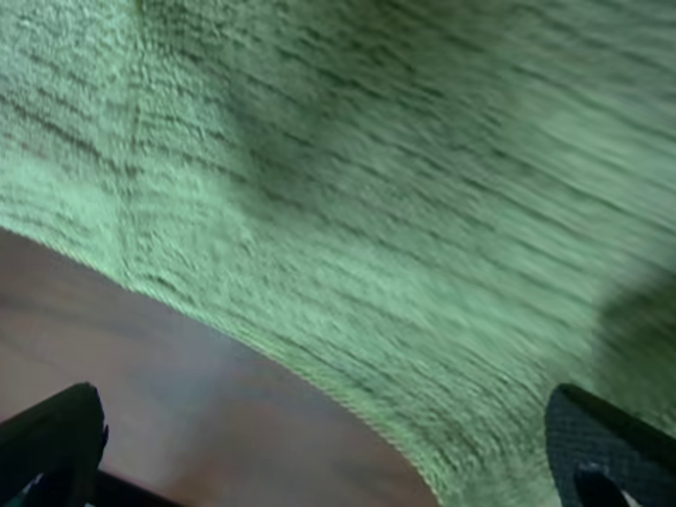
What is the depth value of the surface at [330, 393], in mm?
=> 158 mm
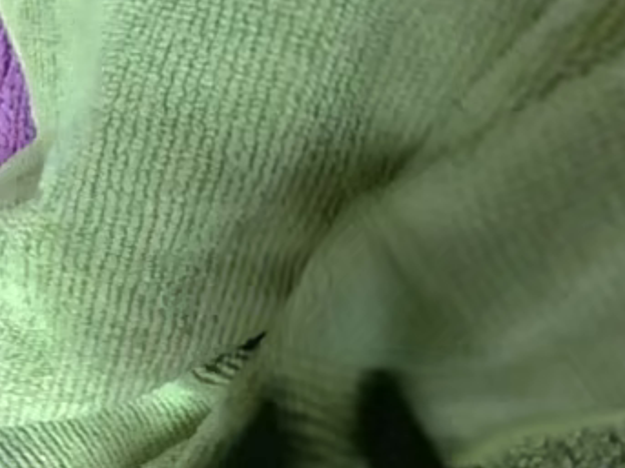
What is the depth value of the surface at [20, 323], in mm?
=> 107 mm
